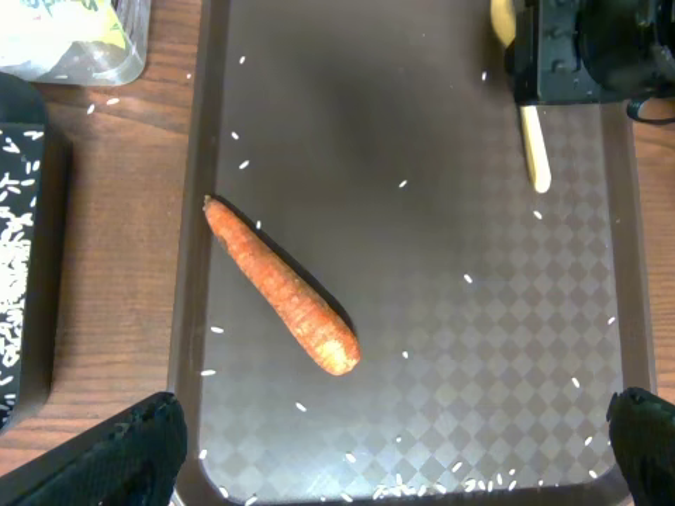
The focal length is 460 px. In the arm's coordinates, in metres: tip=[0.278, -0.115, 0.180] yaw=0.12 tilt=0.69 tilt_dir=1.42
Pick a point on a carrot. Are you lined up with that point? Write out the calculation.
Carrot: at (321, 331)
Spot straight below the gripper: (328, 372)
Offset right in the image ≈ -0.004 m
Offset up in the image ≈ 0.022 m
Image right, in the arm's axes = (cos(yaw), sin(yaw)) = (cos(0.12), sin(0.12)) = (0.993, 0.120)
Image up, in the arm's axes = (-sin(yaw), cos(yaw)) = (-0.120, 0.993)
Move = offset right × image right + offset up × image up = -0.004 × (0.993, 0.120) + 0.022 × (-0.120, 0.993) = (-0.007, 0.021) m
Goal = tip + move = (0.278, -0.115) + (-0.007, 0.021) = (0.271, -0.094) m
Distance to move = √((-0.007)² + 0.021²) = 0.022 m
Lined up (within 0.02 m)? 0.022 ≥ 0.02, so no
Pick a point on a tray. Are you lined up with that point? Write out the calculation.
Tray: at (352, 86)
Spot straight below the gripper: (328, 372)
Offset right in the image ≈ 0.010 m
Offset up in the image ≈ 0.186 m
Image right, in the arm's axes = (cos(yaw), sin(yaw)) = (cos(0.12), sin(0.12)) = (0.993, 0.120)
Image up, in the arm's axes = (-sin(yaw), cos(yaw)) = (-0.120, 0.993)
Move = offset right × image right + offset up × image up = 0.010 × (0.993, 0.120) + 0.186 × (-0.120, 0.993) = (-0.012, 0.186) m
Goal = tip + move = (0.278, -0.115) + (-0.012, 0.186) = (0.266, 0.071) m
Distance to move = √((-0.012)² + 0.186²) = 0.186 m
Lined up (within 0.02 m)? 0.186 ≥ 0.02, so no
